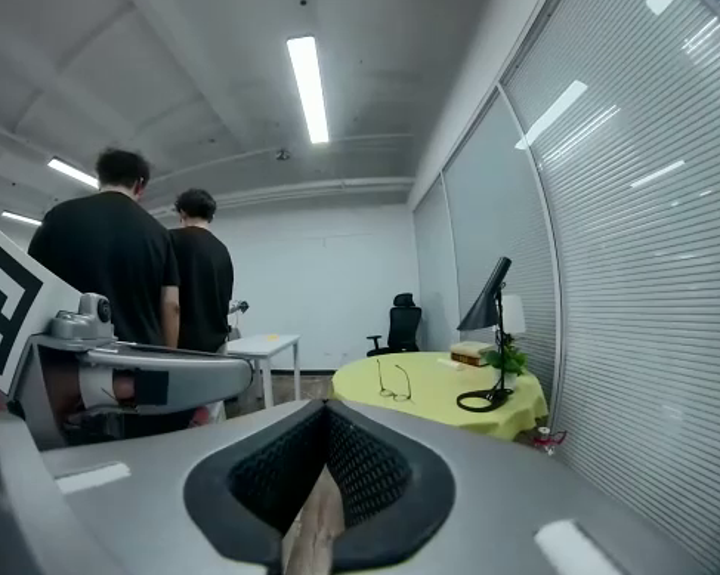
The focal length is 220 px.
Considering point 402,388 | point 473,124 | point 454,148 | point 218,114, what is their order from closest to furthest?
point 402,388 < point 473,124 < point 454,148 < point 218,114

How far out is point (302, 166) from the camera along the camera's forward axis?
129.61 inches

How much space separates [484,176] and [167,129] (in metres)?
4.221

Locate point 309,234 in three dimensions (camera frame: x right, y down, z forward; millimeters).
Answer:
(-795, -858, 3452)

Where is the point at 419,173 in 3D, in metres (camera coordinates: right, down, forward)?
(0.825, -1.519, 2.816)

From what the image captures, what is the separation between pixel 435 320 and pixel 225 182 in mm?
4035

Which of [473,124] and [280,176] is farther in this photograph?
[280,176]

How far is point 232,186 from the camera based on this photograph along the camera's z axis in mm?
3318

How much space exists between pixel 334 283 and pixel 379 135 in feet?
7.067

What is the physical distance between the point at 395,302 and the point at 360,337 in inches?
29.74

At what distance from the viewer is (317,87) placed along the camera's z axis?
4.737 ft

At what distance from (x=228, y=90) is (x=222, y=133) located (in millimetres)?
873

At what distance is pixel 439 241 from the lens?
2451 mm

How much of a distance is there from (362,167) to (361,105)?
964mm

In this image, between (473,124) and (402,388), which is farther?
(473,124)

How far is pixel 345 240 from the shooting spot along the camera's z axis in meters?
3.460

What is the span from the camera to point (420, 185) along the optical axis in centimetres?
283.6

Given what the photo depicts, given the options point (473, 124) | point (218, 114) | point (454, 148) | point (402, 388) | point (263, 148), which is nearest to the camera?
point (402, 388)

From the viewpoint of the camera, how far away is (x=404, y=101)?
98.00 inches

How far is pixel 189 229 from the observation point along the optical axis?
35.99 inches

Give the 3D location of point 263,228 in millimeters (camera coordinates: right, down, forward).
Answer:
(-1590, -1000, 3433)

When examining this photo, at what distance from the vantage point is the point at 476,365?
1.173m

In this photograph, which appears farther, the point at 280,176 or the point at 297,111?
the point at 280,176
